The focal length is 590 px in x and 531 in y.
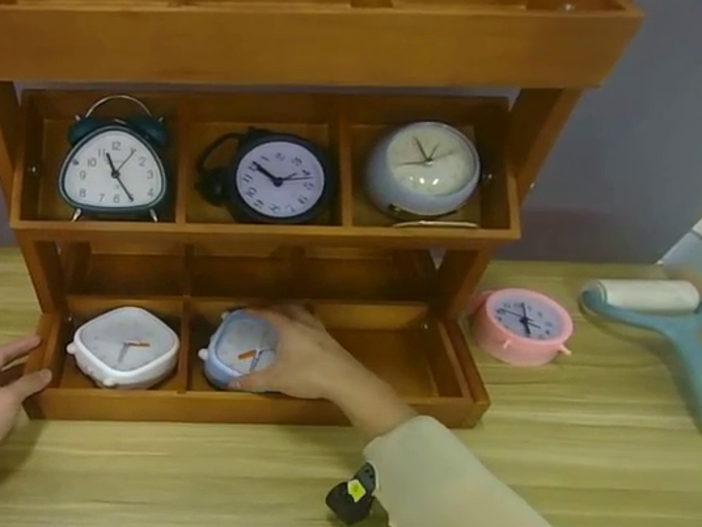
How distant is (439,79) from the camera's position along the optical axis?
0.38 m

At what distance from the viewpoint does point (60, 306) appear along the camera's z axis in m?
0.55

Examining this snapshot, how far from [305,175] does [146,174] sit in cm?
13.0

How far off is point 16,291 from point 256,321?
283 mm

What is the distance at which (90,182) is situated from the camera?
43.4 centimetres

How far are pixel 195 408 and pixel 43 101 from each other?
12.83 inches

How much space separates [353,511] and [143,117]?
1.259 feet

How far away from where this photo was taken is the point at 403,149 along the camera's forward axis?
500 mm

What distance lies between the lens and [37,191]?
1.513 feet

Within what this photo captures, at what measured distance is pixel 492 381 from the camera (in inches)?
25.64

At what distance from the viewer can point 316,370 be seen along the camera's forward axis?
1.573 feet

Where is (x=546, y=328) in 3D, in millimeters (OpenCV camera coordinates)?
(196, 75, 685)

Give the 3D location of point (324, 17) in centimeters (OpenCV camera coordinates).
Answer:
(-1.6, -15.2, 34.2)

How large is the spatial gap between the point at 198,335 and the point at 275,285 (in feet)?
0.42

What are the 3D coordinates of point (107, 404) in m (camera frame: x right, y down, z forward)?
(-0.218, 0.143, 0.501)

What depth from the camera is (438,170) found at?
50.2cm

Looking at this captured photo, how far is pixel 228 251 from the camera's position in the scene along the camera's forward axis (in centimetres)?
73.1

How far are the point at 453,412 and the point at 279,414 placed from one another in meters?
0.16
